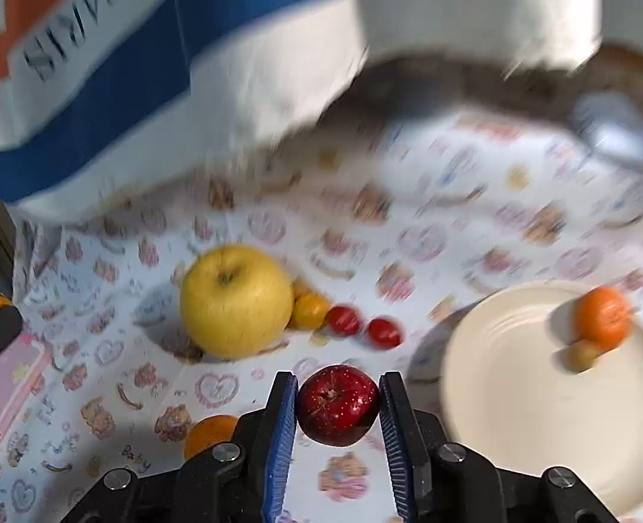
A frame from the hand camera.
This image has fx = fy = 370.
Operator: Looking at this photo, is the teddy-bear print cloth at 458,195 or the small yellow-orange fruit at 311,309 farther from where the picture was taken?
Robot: the small yellow-orange fruit
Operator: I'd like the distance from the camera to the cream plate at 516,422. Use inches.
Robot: 7.8 in
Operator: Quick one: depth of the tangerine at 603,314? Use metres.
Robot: 0.208 m
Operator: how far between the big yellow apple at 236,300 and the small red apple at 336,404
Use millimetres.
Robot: 149 mm
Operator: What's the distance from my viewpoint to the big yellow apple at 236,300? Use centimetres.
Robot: 24.0 cm
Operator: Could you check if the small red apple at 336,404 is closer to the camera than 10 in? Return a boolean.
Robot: true
